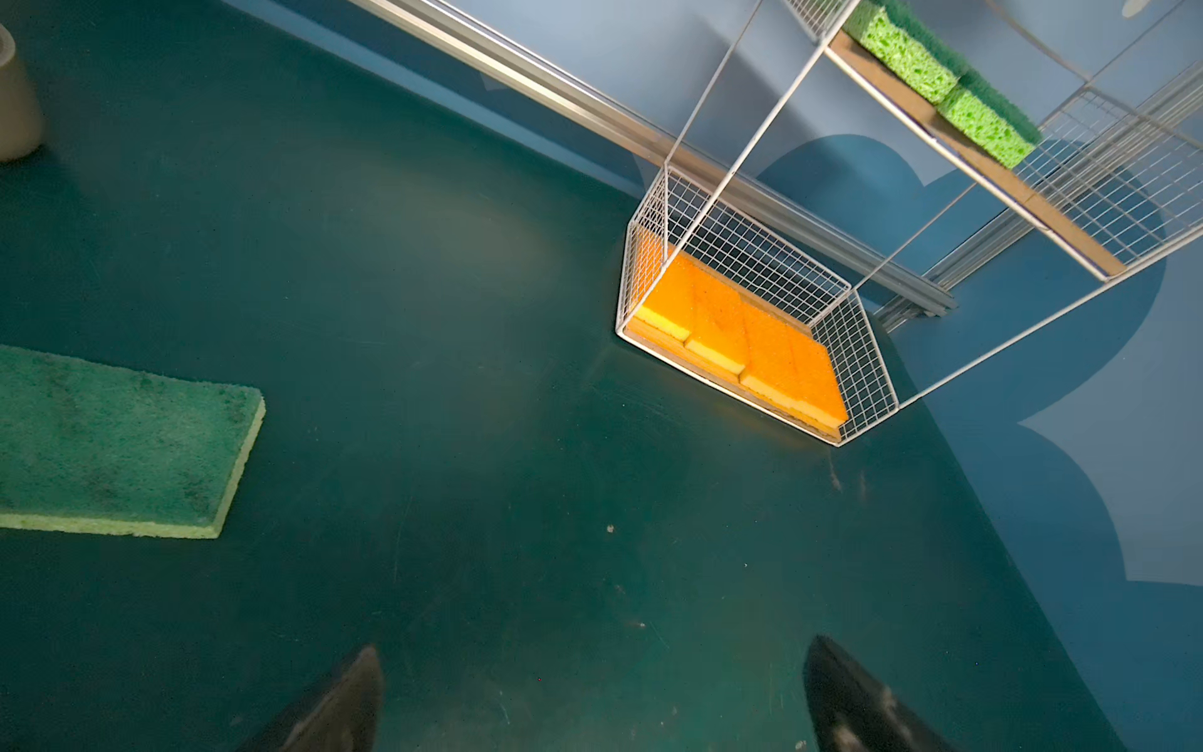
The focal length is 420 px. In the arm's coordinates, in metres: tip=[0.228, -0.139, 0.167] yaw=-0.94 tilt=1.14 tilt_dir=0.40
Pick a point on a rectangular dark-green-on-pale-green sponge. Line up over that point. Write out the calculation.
Rectangular dark-green-on-pale-green sponge: pixel (123, 447)
Going straight down, the gripper lands at: (451, 677)
Error right in the image ~ -0.160 m
Error up in the image ~ 0.076 m
Image right, in the arm's axes = (cos(yaw), sin(yaw)) = (cos(-0.94), sin(-0.94)) = (0.590, -0.808)
Image up, in the arm's axes = (-sin(yaw), cos(yaw)) = (0.808, 0.590)
Move = error right * image right + error up * image up = -0.160 * (0.590, -0.808) + 0.076 * (0.808, 0.590) = (-0.033, 0.174) m
Goal = tip + move = (0.228, -0.139) + (-0.033, 0.174) = (0.195, 0.035) m
Length of the move = sqrt((-0.033)**2 + 0.174**2) = 0.177 m
Lined up before moving (within 0.02 m)? 0.177 >= 0.02, so no
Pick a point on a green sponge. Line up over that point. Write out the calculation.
Green sponge: pixel (975, 108)
Going straight down, the gripper lands at: (451, 677)
Error right in the image ~ 0.200 m
Error up in the image ~ 0.257 m
Image right, in the arm's axes = (cos(yaw), sin(yaw)) = (cos(-0.94), sin(-0.94)) = (0.590, -0.808)
Image up, in the arm's axes = (-sin(yaw), cos(yaw)) = (0.808, 0.590)
Move = error right * image right + error up * image up = 0.200 * (0.590, -0.808) + 0.257 * (0.808, 0.590) = (0.326, -0.010) m
Goal = tip + move = (0.228, -0.139) + (0.326, -0.010) = (0.554, -0.149) m
Length of the move = sqrt(0.326**2 + (-0.010)**2) = 0.326 m
Lined up before moving (within 0.02 m)? 0.326 >= 0.02, so no
